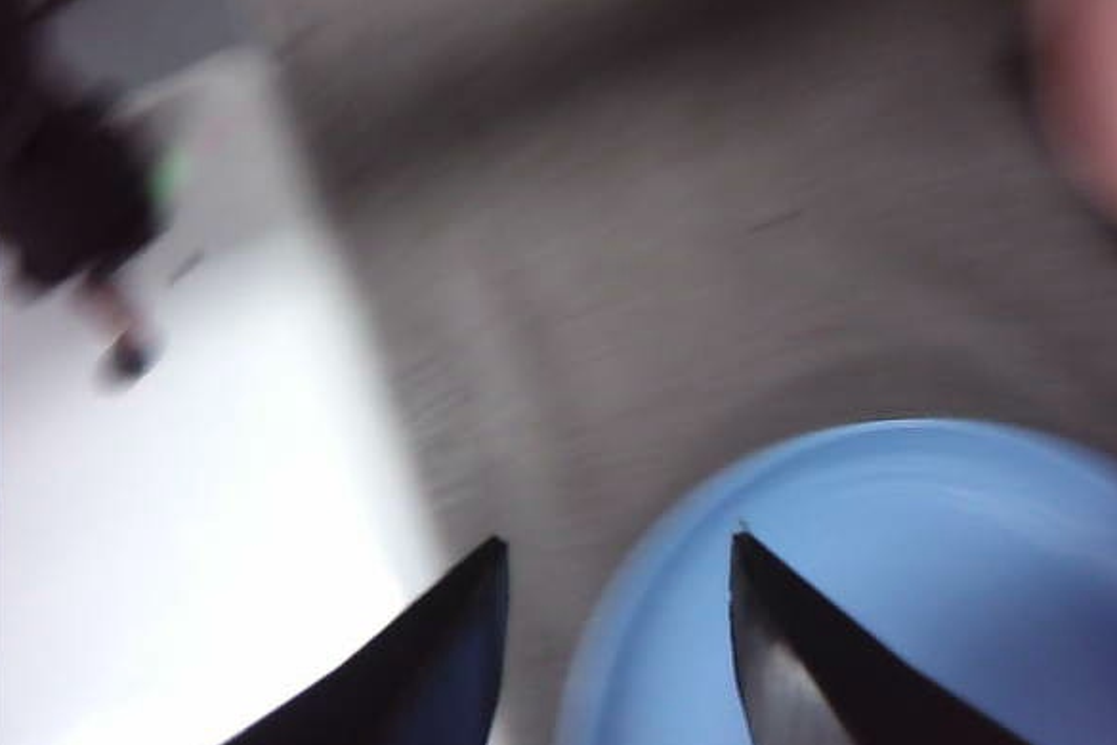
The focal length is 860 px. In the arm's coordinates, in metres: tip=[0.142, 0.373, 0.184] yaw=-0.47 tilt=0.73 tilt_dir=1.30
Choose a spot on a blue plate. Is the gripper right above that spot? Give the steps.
Blue plate: pixel (1018, 566)
Going straight down, the gripper lands at: (697, 617)
Error right in the image ≈ 0.096 m
Error up in the image ≈ 0.016 m
Image right, in the arm's axes = (cos(yaw), sin(yaw)) = (cos(-0.47), sin(-0.47)) = (0.892, -0.453)
Image up, in the arm's axes = (-sin(yaw), cos(yaw)) = (0.453, 0.892)
Move = error right × image right + error up × image up = 0.096 × (0.892, -0.453) + 0.016 × (0.453, 0.892) = (0.093, -0.029) m
New position = tip + move = (0.142, 0.373) + (0.093, -0.029) = (0.235, 0.344) m
Length of the move = √(0.093² + (-0.029)²) = 0.097 m
Lined up (within 0.02 m)? 0.097 ≥ 0.02, so no
